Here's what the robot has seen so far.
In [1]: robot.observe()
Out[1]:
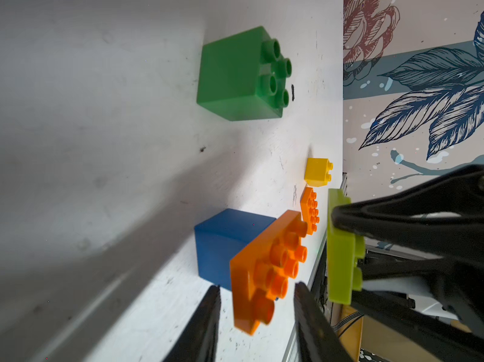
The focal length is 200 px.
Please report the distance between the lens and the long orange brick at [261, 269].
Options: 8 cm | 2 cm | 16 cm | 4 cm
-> 8 cm
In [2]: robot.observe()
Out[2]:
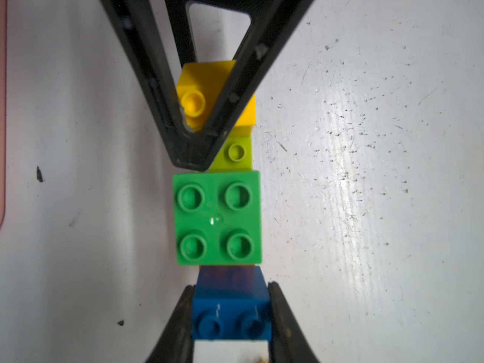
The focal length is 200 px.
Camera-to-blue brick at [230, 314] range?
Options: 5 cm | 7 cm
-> 7 cm
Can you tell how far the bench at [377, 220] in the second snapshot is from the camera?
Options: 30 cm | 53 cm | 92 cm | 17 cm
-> 17 cm
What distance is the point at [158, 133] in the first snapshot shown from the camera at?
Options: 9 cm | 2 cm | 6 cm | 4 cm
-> 9 cm
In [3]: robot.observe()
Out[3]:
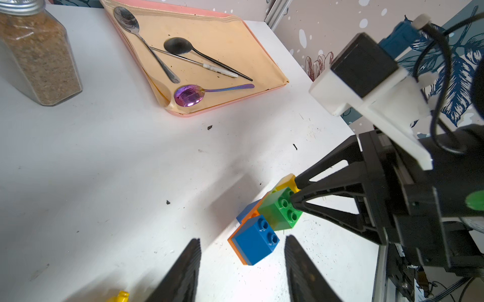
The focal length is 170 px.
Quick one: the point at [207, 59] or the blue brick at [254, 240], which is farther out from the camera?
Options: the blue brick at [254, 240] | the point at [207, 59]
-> the point at [207, 59]
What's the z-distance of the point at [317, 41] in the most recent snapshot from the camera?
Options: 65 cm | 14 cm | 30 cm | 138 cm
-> 65 cm
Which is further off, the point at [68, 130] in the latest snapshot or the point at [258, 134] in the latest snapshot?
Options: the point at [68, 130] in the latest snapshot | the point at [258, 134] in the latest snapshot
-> the point at [258, 134] in the latest snapshot
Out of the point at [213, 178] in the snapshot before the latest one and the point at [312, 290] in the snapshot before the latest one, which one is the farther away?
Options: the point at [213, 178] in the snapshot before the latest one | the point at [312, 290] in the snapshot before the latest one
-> the point at [312, 290] in the snapshot before the latest one
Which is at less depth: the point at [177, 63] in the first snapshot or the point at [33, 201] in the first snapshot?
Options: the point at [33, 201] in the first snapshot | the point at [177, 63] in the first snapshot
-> the point at [33, 201] in the first snapshot
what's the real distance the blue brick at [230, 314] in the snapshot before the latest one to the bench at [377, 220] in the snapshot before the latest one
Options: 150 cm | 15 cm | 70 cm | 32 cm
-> 15 cm
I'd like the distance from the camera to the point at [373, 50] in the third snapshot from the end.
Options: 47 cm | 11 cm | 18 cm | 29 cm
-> 47 cm
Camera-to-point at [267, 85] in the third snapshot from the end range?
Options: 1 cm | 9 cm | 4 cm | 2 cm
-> 9 cm
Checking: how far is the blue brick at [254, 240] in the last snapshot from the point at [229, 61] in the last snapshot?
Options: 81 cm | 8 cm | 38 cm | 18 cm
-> 38 cm
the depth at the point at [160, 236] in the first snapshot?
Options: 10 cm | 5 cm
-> 10 cm
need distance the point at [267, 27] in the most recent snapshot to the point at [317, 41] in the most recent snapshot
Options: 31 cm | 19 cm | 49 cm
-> 19 cm
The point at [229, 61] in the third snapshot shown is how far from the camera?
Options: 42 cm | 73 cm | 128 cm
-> 42 cm
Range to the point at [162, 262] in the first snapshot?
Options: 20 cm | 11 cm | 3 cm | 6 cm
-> 11 cm
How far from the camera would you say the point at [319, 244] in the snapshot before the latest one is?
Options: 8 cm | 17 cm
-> 17 cm
